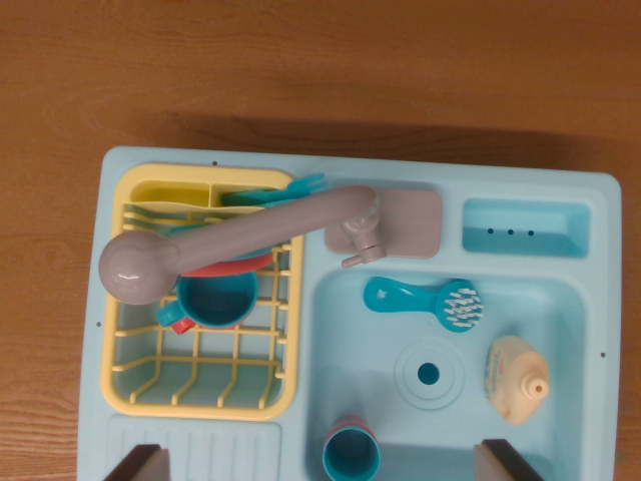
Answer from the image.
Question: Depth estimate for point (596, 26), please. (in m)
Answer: approximately 0.556 m

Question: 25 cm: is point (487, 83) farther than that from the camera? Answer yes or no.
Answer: yes

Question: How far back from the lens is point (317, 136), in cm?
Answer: approximately 55.3 cm

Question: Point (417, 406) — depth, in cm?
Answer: approximately 50.6 cm

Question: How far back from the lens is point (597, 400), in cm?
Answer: approximately 44.5 cm

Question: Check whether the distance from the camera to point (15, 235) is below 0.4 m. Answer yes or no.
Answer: no

